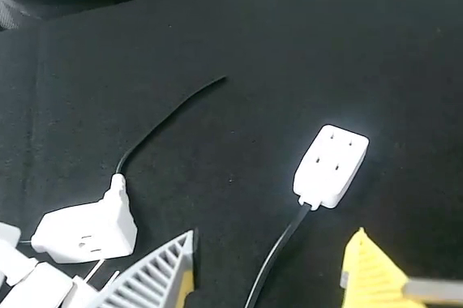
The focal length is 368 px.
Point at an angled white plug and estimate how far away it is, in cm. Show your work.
Position in the image: (87, 229)
Edges: (31, 237), (130, 212)
Span in pixels = √((130 − 31)² + (237 − 212)²) = 102 px
Actual span ≈ 5.9 cm
Distance = focal length × actual span ÷ span in pixels = 368 × 5.9 ÷ 102 = 21.3 cm
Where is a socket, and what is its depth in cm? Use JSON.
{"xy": [331, 165], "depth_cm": 23.3}
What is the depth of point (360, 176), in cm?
25.6
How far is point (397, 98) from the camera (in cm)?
30.1
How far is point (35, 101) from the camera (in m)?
0.332
